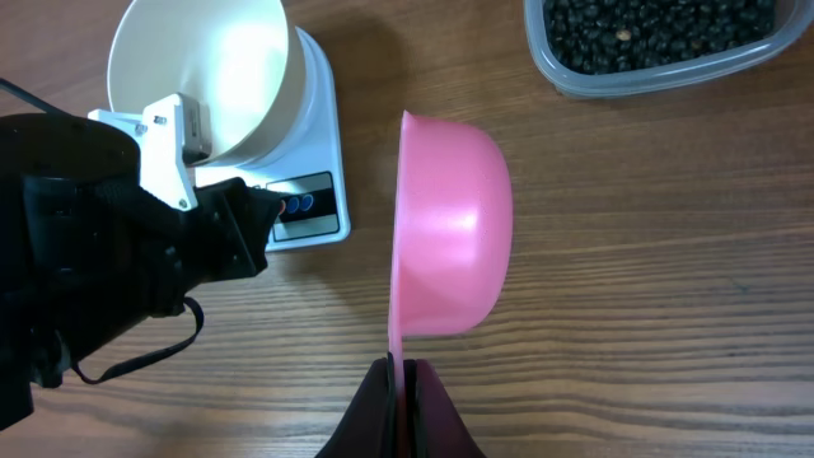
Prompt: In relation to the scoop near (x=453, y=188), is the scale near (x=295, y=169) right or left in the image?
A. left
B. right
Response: A. left

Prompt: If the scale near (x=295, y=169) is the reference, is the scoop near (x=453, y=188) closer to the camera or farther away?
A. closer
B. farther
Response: A. closer

